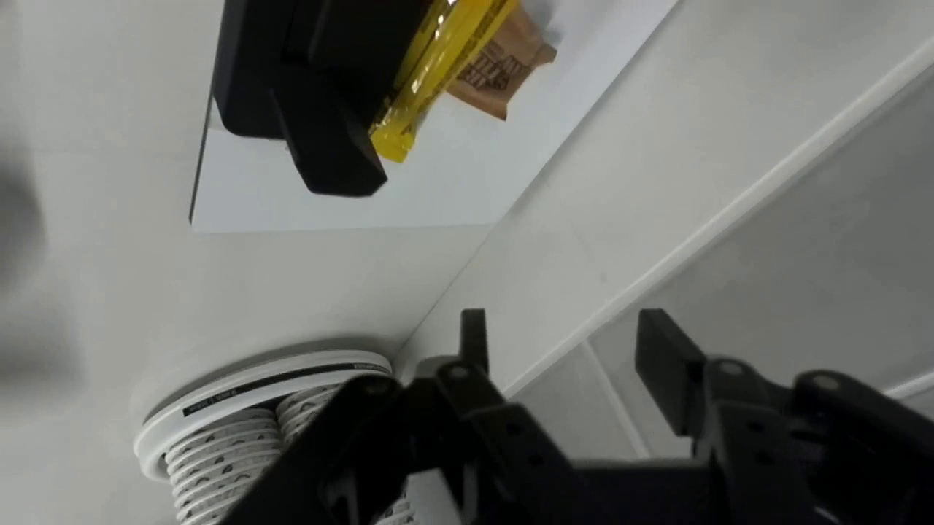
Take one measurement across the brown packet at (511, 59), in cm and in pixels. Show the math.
Physical span ≈ 4.3 cm
Edge pixels: (474, 106), (537, 28)
Span in the image = √((537 - 474)² + (106 - 28)²) = 100 px
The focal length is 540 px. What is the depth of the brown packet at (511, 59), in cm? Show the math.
Distance = focal length · physical span / span in the image = 540 · 4.3 / 100 = 23.2 cm
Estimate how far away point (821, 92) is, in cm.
22.1
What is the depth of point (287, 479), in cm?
8.8
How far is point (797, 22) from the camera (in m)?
0.226
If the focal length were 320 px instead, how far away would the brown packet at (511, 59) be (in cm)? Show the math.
Distance = focal length · physical span / span in the image = 320 · 4.3 / 100 = 13.8 cm
